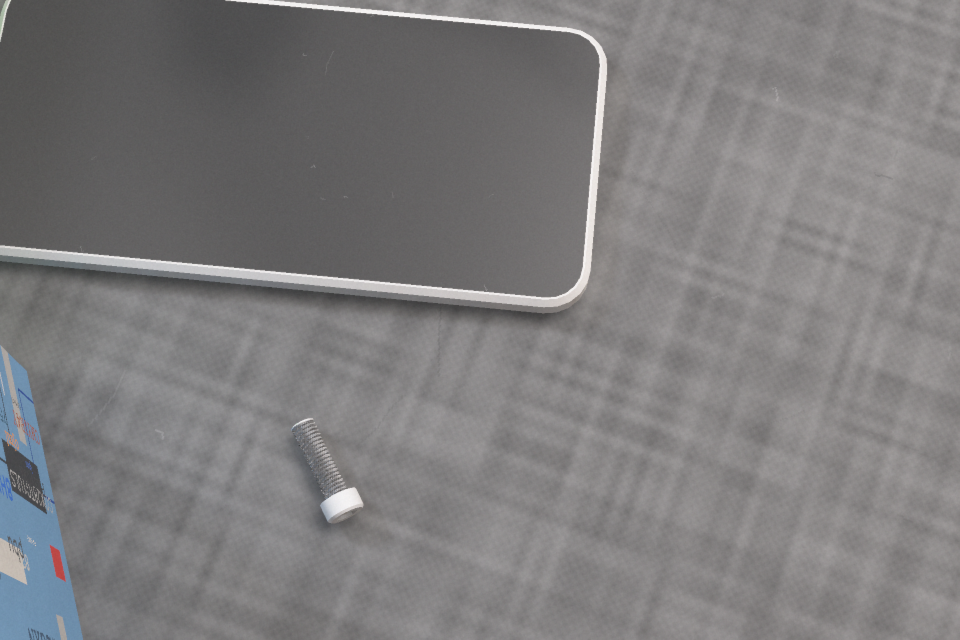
The bolt at x=326, y=474 sits 37.8 centimeters from the camera.
The surface at x=475, y=164 appears at a camera distance of 39.9 centimeters.
The z-distance from the camera to the surface at x=902, y=287 is 39.9 centimeters.
In this image, the depth of the surface at x=254, y=139 is roughly 40.1 centimeters.
Taking depth into account, the surface at x=254, y=139 and the surface at x=278, y=1 are 3.9 centimeters apart.
The z-distance from the camera to the surface at x=455, y=119 is 40.3 centimeters.
Going straight from the bolt at x=326, y=474 to the surface at x=455, y=119 covers 9.5 centimeters.
